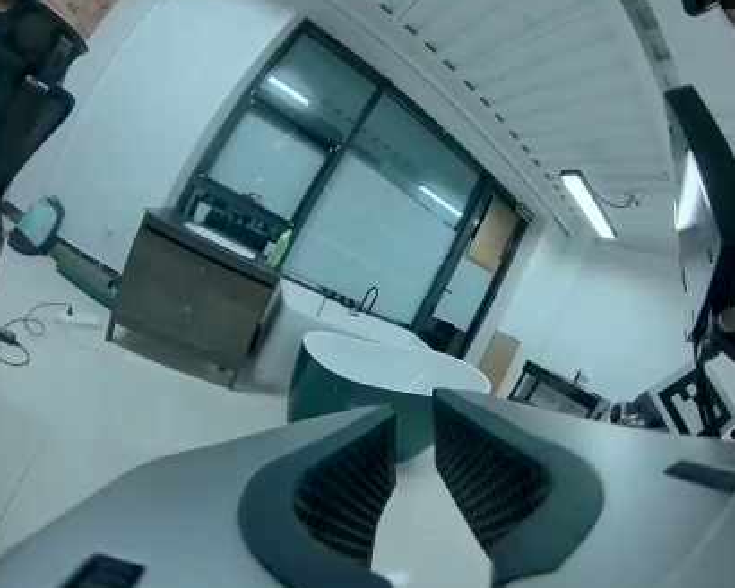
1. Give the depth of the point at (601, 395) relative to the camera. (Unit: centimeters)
approximately 234.2 cm
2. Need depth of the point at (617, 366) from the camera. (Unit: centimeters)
approximately 227.0 cm
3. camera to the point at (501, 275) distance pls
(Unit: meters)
approximately 3.269 m
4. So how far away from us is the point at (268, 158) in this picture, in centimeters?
approximately 206.5 cm
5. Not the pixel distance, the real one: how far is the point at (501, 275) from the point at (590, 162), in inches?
approximately 69.7 in
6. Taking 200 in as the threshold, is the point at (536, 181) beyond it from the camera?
no
